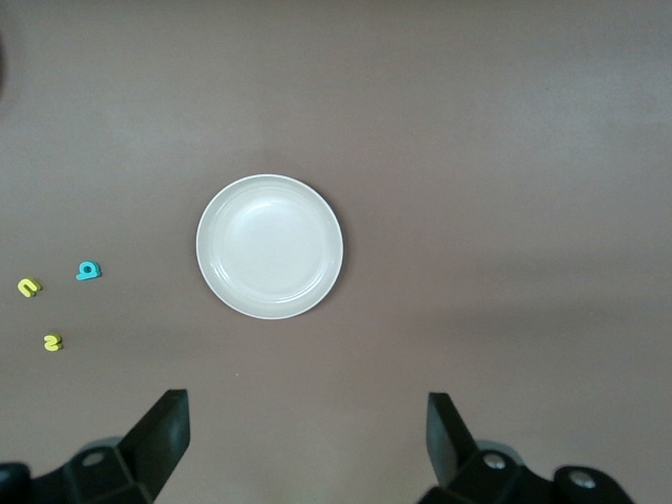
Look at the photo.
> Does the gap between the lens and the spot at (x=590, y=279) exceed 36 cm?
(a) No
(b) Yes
(b) Yes
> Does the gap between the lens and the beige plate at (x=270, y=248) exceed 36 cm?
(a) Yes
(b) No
(a) Yes
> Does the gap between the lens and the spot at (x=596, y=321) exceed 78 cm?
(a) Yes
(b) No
(b) No
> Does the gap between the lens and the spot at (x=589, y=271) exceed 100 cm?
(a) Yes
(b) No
(b) No
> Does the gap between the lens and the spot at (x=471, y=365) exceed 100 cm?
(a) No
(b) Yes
(a) No
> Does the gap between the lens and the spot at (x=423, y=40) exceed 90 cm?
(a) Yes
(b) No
(b) No
